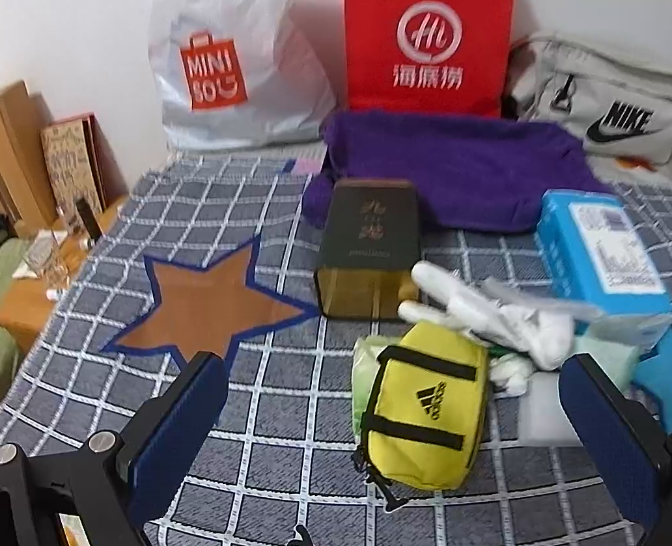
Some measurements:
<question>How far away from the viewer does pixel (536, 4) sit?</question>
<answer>479 millimeters</answer>
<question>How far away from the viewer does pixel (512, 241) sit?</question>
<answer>381 millimeters</answer>
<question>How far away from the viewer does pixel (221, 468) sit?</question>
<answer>243 millimeters</answer>
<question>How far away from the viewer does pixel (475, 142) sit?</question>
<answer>511 millimeters</answer>
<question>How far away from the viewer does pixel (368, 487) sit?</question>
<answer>230 millimeters</answer>
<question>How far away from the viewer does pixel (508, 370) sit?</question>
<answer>243 millimeters</answer>
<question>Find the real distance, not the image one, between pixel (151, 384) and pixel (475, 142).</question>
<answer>488 millimeters</answer>
